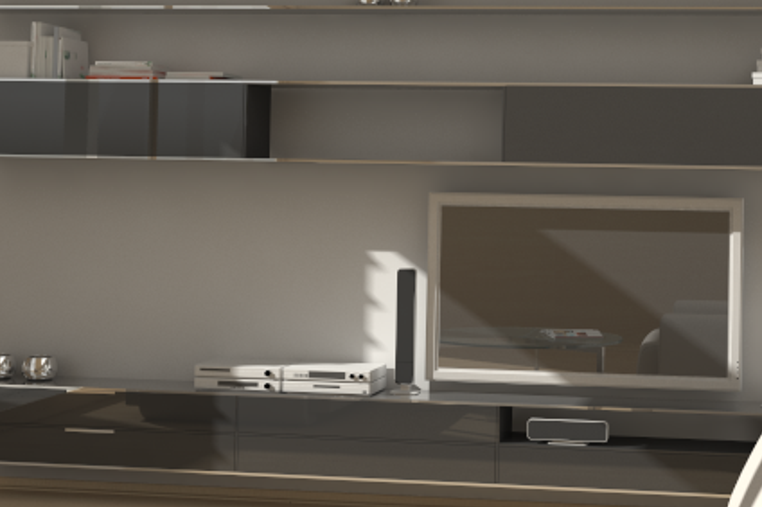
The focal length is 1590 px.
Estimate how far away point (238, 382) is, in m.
6.232
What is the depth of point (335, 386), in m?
6.188
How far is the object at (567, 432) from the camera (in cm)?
597.6
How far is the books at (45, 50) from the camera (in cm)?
644.8
